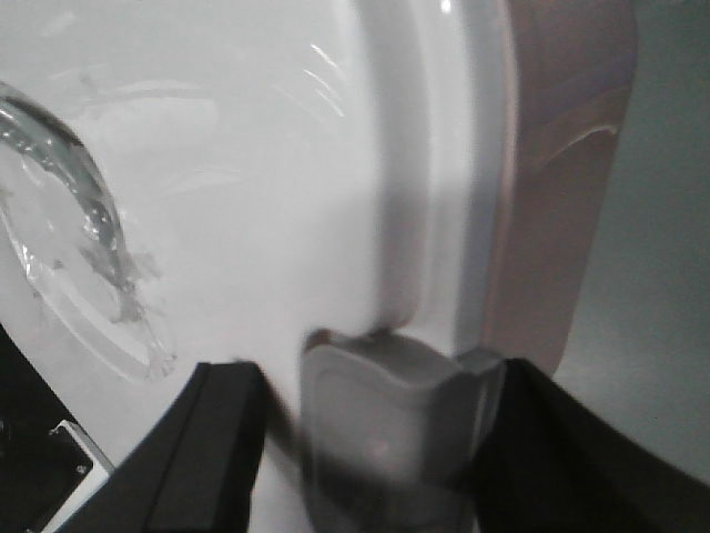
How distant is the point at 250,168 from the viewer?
0.096m

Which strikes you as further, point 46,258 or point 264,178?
point 46,258

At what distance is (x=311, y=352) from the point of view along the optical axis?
0.326 ft

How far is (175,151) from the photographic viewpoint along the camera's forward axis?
0.362 feet

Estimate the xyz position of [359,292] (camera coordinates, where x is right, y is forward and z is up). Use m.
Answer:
(0.001, 0.090, -0.007)

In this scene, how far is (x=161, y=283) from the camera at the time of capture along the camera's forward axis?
0.429ft

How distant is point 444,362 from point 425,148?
3.4cm

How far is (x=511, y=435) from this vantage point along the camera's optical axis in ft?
0.285

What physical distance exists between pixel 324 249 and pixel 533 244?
3.8 cm

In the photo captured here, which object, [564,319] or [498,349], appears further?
[564,319]

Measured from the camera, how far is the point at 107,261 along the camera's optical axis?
0.151 metres

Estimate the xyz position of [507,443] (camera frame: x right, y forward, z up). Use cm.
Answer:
(2.4, 8.6, -3.0)

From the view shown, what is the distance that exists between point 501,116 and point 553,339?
7.6 cm

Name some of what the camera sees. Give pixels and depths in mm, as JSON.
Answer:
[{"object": "lid", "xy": [222, 144], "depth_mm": 98}]

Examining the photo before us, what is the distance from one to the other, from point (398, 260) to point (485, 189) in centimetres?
1.7

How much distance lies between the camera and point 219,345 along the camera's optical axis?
0.371 ft

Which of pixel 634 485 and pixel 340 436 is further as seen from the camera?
pixel 340 436

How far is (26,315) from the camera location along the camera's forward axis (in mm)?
258
